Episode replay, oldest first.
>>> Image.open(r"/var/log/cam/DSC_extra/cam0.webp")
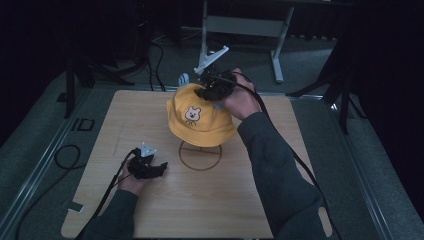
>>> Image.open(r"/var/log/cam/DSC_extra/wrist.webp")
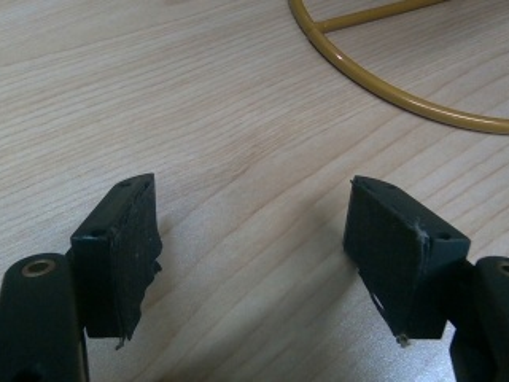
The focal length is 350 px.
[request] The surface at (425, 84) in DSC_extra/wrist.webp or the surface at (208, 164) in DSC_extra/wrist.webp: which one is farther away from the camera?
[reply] the surface at (425, 84) in DSC_extra/wrist.webp
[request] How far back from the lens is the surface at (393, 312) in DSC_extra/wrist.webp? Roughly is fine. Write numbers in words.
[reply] seven centimetres
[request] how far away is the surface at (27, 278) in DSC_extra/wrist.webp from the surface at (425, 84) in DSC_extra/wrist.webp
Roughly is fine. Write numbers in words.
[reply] fifteen centimetres
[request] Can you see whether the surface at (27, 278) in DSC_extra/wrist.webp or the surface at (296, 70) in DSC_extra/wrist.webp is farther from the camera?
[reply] the surface at (296, 70) in DSC_extra/wrist.webp
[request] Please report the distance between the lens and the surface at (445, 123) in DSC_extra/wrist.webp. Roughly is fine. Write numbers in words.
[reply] thirteen centimetres
